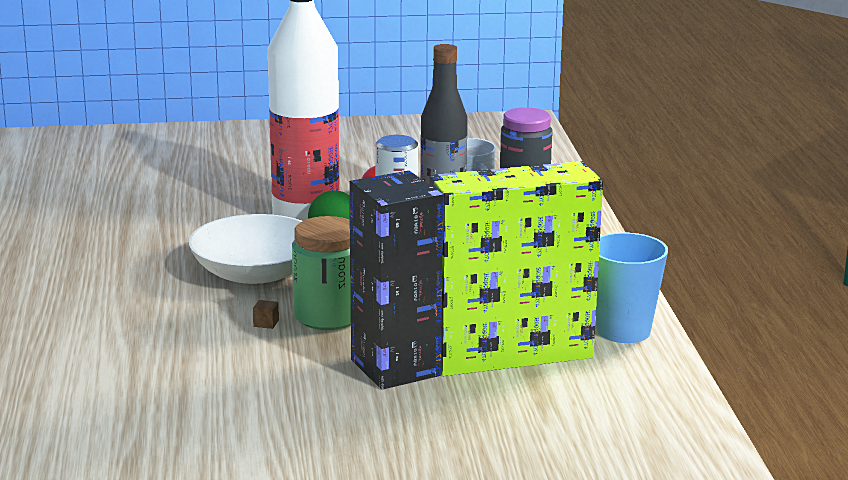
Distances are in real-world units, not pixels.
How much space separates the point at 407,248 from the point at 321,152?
0.431 metres

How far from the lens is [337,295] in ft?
6.016

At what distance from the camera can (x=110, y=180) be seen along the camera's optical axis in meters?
2.275

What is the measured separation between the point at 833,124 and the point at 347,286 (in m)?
2.813

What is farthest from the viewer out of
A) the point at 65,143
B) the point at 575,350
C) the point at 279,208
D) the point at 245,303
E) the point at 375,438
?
the point at 65,143

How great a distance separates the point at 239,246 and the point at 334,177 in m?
0.159

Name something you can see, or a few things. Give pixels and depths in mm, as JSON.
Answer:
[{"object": "bowl", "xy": [246, 247], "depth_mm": 2041}, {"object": "cup", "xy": [628, 285], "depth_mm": 1793}]

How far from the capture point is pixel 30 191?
2.235m

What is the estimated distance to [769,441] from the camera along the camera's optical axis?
2841 mm

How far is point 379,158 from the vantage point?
6.664 feet

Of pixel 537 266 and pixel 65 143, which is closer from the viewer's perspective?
pixel 537 266

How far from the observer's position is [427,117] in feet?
6.862

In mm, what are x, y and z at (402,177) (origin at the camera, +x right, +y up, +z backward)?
(-22, 65, -1714)

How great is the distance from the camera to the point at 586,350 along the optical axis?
1.791 metres

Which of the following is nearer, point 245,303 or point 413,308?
point 413,308

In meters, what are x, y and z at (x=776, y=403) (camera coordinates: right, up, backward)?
(0.636, -0.295, -2.965)

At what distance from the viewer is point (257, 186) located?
2.258 metres

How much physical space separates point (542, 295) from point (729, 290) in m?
1.733
